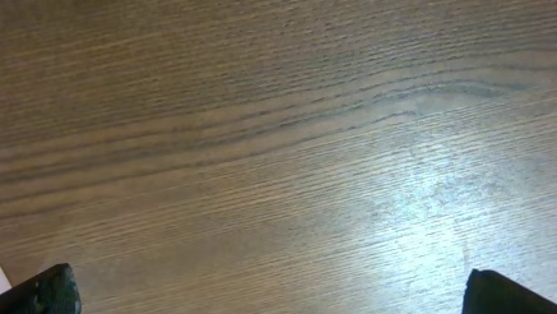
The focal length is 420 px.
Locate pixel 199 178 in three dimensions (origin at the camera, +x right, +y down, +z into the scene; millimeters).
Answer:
(-41, 11, 216)

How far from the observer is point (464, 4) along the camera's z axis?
200 millimetres

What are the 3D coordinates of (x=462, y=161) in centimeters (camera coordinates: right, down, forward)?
(10.3, 0.2, 23.3)

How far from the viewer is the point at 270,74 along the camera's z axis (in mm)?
200

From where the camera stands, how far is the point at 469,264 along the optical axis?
0.263 metres

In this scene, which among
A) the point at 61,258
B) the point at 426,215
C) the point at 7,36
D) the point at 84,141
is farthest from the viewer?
the point at 426,215

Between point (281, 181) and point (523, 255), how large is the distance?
16.8 centimetres

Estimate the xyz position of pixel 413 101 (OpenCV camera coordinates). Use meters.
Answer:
(0.071, -0.029, 0.216)

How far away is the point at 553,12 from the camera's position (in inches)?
8.19

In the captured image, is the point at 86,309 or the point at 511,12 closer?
the point at 511,12

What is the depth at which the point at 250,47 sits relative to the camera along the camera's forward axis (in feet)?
0.637

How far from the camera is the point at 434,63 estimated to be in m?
0.209

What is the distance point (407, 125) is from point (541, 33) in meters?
0.084

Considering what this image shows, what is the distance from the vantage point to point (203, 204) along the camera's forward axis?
0.727 ft

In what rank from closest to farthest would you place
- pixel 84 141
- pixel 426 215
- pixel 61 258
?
pixel 84 141, pixel 61 258, pixel 426 215

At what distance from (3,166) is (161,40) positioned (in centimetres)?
10.0

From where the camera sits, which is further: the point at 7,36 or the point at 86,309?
the point at 86,309

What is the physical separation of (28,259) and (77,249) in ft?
0.084

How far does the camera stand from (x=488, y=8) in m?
0.203

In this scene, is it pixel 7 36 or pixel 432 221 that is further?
pixel 432 221

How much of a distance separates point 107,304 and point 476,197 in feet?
0.726

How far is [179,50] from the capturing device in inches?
7.48

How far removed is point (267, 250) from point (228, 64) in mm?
108
